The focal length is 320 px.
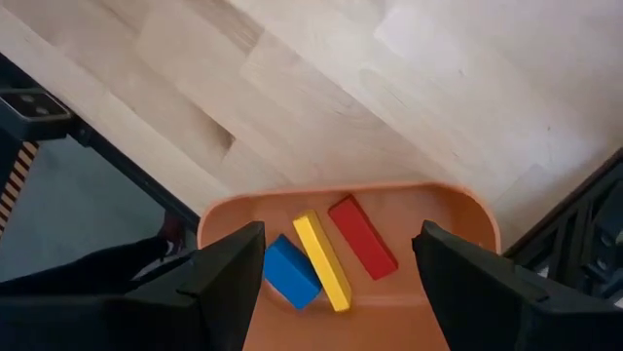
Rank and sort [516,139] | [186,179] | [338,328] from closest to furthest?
[516,139]
[338,328]
[186,179]

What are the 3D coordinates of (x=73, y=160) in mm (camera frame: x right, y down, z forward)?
(-1058, -76, 1375)

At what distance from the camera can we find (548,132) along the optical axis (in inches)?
9.55

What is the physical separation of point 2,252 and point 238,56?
205.8cm

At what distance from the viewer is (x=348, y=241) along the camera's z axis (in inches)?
10.94

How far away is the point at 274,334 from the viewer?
0.905 feet

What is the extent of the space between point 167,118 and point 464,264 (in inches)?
11.93

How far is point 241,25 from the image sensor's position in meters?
0.27

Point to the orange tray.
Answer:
[458,211]

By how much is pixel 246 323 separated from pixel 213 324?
2.5 cm

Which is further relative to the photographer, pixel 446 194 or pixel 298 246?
pixel 298 246

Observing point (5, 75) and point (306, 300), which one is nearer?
point (306, 300)

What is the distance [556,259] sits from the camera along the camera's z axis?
21.6 centimetres

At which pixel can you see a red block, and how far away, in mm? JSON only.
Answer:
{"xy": [361, 237], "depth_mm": 275}

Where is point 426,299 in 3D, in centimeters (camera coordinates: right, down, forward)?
(10.4, 11.2, 28.8)

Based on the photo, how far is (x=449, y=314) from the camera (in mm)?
84

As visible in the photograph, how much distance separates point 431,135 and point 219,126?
191 millimetres

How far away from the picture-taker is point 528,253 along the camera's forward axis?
249mm

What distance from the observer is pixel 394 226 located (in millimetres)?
281
